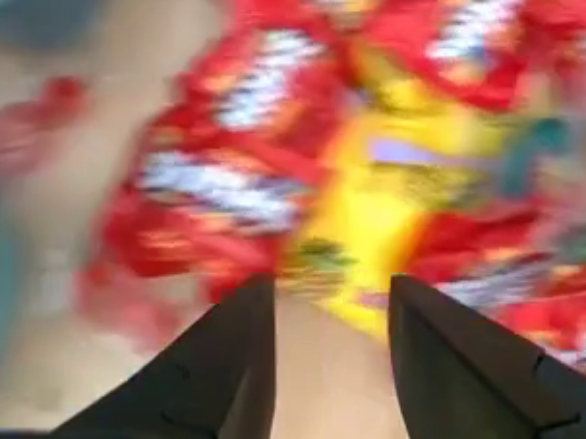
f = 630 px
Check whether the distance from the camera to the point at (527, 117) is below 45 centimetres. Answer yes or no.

yes

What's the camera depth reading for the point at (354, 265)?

23.7 centimetres

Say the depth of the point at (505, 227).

23.7 centimetres

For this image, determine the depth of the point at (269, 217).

22.3 centimetres

